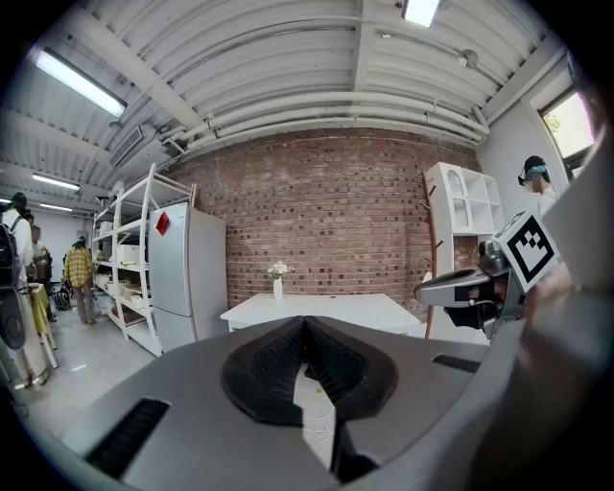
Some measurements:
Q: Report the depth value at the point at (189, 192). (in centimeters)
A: 145.1 centimeters
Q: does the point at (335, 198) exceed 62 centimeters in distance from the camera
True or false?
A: true
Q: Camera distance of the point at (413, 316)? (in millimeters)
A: 708 millimeters
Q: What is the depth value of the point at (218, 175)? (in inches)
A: 60.4 inches
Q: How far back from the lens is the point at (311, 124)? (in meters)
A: 1.366 meters
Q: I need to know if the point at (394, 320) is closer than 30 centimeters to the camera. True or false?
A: false
